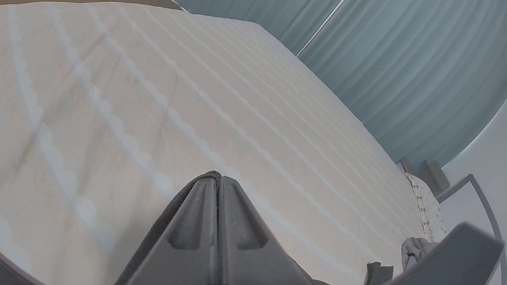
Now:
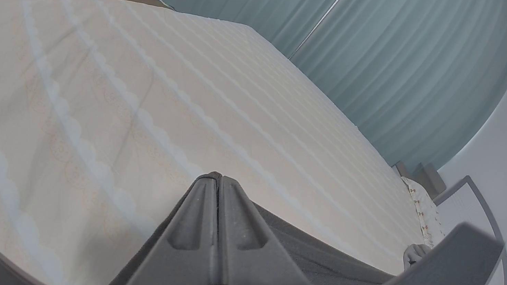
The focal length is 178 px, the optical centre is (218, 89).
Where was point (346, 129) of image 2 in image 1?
[351, 124]
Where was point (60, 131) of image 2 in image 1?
[106, 128]
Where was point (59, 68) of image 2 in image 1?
[97, 73]
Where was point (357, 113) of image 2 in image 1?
[363, 109]
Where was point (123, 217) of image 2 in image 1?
[163, 194]
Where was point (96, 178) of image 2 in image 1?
[140, 165]
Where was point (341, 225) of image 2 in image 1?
[340, 211]
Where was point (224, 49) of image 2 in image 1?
[236, 49]
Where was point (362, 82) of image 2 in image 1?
[368, 78]
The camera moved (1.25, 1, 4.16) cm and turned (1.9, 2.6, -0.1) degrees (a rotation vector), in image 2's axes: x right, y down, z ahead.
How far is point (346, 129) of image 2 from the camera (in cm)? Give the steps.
Same point in image 1: (351, 124)
Lens distortion: too large to triangulate
Depth by eye ~ 68.8 cm
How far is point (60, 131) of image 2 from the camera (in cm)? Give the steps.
Same point in image 1: (106, 128)
Lens distortion: too large to triangulate
Depth by eye ~ 12.8 cm
